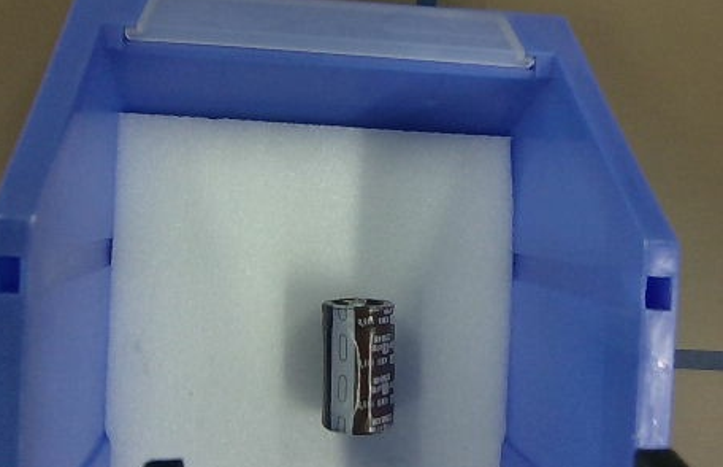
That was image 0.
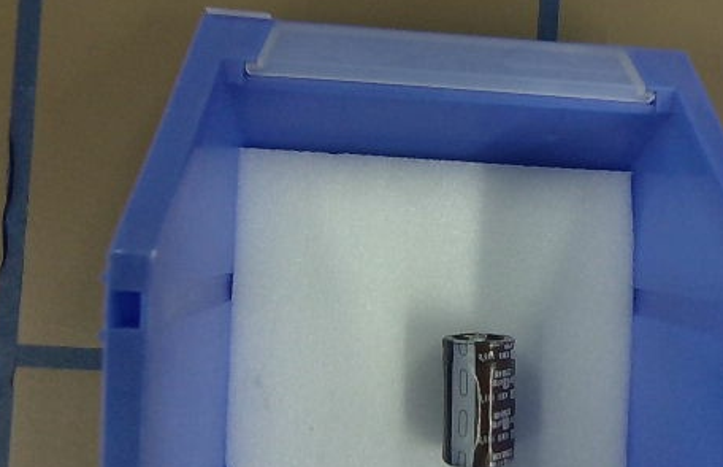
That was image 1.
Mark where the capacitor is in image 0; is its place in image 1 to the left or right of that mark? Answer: right
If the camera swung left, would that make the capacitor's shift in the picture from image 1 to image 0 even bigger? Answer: no
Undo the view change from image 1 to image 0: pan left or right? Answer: left
